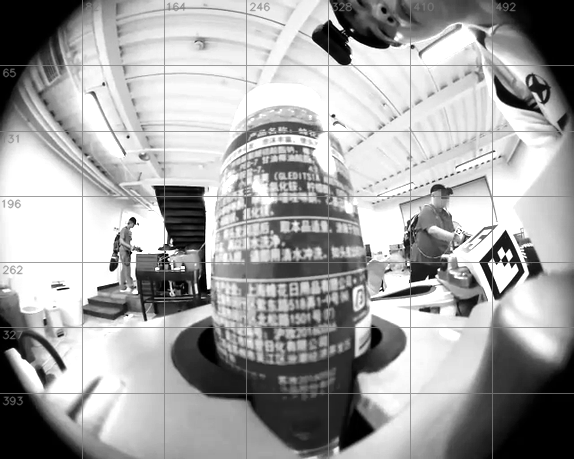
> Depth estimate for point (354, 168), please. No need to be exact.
2.8 m
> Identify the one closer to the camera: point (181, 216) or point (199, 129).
point (199, 129)
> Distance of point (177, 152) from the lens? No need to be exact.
1.8 m
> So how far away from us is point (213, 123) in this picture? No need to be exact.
1.5 m
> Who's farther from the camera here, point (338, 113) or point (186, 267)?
point (186, 267)
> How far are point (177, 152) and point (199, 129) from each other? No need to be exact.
0.7 m
